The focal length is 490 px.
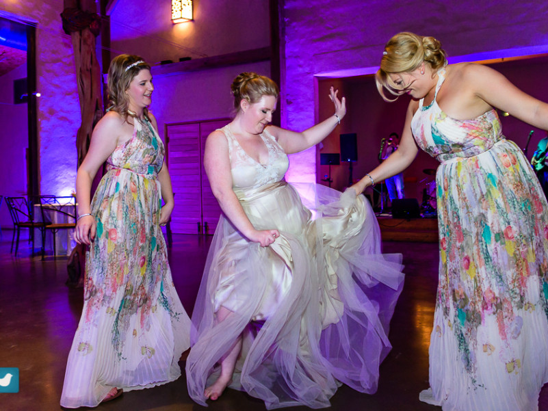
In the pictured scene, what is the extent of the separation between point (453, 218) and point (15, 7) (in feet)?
30.9

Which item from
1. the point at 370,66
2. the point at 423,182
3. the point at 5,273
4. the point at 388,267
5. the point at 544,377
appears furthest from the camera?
the point at 423,182

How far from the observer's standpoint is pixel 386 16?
8.31 m

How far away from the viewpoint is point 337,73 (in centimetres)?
905

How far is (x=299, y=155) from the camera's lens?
8983 millimetres

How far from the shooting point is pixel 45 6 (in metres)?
9.26

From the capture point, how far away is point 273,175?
8.06 feet

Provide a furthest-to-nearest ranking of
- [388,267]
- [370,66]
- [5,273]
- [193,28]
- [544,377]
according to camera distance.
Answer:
[193,28], [370,66], [5,273], [388,267], [544,377]

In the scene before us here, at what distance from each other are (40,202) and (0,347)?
5596mm

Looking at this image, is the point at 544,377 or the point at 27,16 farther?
the point at 27,16

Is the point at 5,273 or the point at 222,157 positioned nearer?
the point at 222,157

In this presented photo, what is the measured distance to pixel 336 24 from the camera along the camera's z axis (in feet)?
28.8

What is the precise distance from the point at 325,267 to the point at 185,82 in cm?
911

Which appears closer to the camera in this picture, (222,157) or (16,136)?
(222,157)

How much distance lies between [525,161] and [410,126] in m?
0.52

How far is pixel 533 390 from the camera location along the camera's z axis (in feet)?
6.50

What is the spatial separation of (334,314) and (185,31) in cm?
980

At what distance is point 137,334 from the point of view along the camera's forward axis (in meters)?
2.54

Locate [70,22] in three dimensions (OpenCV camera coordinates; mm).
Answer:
(-2411, -2176, 5880)

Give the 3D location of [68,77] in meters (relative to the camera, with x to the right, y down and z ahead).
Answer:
(-3.77, -2.35, 9.09)

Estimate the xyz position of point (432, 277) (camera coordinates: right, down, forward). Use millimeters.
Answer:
(1686, 770, 5254)

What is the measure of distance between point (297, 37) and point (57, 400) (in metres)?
8.02

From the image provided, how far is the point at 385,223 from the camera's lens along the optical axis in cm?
915
